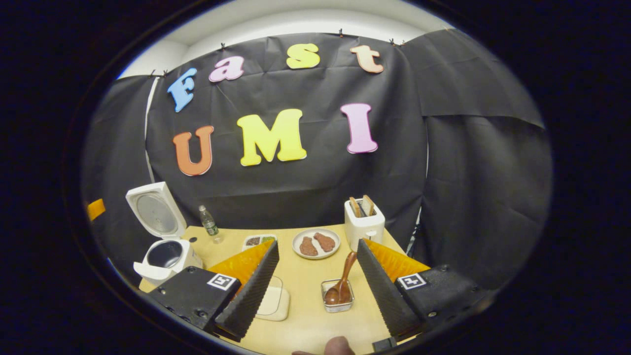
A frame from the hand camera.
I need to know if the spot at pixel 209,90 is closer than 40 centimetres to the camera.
No.
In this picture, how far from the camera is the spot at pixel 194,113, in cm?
66.9 centimetres.
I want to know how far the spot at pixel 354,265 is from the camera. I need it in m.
0.482 metres.
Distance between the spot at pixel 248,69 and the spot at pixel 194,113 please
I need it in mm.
450 millimetres.
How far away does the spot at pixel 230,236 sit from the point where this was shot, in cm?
70.6 centimetres.
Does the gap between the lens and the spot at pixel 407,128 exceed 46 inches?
No.
